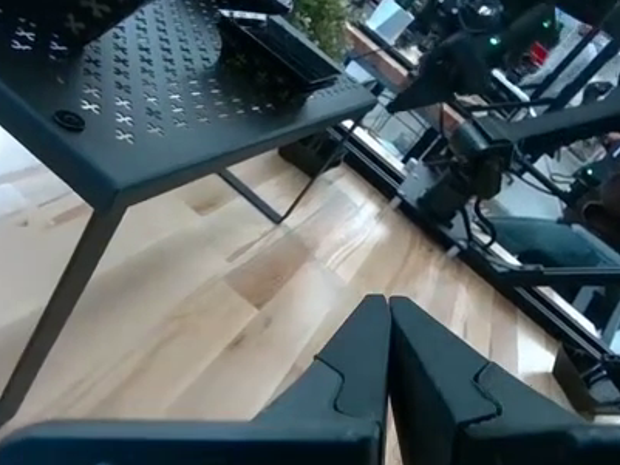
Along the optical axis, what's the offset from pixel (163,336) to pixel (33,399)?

approx. -7.1 cm

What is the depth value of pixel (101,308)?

approx. 30.8 cm

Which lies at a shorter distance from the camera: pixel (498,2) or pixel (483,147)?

pixel (498,2)

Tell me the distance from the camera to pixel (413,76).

approx. 60.5 cm

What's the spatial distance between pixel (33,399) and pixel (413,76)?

approx. 51.8 cm

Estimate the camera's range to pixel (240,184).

approx. 50.9 cm

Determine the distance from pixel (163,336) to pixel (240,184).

approx. 22.2 cm

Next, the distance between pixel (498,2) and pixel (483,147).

approx. 18.0 cm

